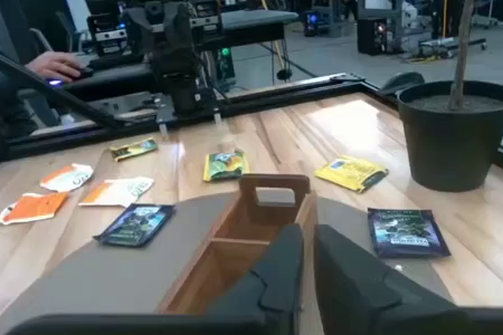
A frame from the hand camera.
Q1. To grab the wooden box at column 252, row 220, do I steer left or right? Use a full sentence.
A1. To bring the tool in line with the wooden box, nudge it left.

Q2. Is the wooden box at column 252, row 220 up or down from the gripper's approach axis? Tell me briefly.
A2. You'd move down.

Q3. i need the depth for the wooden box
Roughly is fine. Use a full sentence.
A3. From where the picture was taken, the wooden box is about 0.37 m away.

